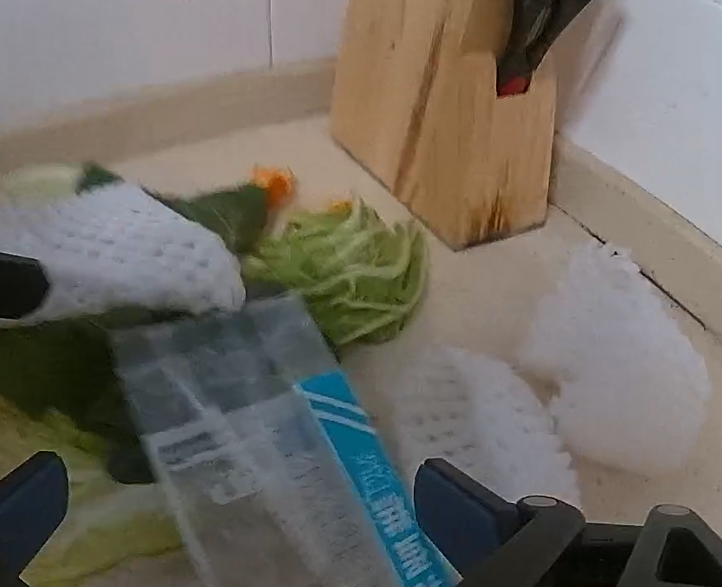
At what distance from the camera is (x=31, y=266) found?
0.152 metres

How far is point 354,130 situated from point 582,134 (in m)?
0.148

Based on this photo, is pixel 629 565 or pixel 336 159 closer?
pixel 629 565

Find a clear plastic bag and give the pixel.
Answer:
(254,426)

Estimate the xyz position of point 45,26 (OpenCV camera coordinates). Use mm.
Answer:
(-191, -173, 330)

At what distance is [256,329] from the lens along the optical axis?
0.621 feet

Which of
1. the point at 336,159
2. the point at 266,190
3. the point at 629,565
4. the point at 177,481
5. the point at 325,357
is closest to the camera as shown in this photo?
the point at 629,565

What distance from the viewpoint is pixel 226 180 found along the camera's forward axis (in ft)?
1.261

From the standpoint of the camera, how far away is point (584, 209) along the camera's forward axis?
37.0 centimetres

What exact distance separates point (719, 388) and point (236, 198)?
27.6 centimetres

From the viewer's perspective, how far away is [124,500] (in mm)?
193

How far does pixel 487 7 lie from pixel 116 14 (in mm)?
236

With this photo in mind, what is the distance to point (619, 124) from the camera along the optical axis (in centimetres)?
34.2

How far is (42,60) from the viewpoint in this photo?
13.43 inches

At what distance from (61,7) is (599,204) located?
35.4 centimetres

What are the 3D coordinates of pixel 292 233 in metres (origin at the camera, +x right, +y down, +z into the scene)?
(-0.034, -0.029, 0.304)

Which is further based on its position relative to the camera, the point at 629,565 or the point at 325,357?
the point at 325,357

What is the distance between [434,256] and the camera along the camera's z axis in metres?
0.336
